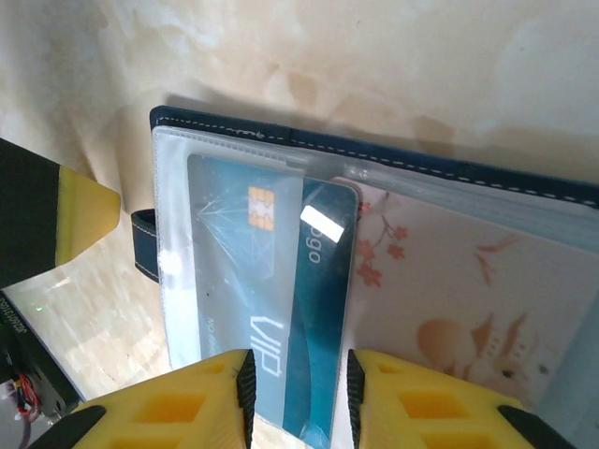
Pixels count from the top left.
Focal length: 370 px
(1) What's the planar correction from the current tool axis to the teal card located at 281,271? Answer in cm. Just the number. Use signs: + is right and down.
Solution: [-0.5, -2.1]
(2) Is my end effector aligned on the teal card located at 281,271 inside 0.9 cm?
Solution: No
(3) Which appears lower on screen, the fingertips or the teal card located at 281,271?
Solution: The fingertips
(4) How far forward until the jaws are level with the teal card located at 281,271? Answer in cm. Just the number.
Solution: 1.3
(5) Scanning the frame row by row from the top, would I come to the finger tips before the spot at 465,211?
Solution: No
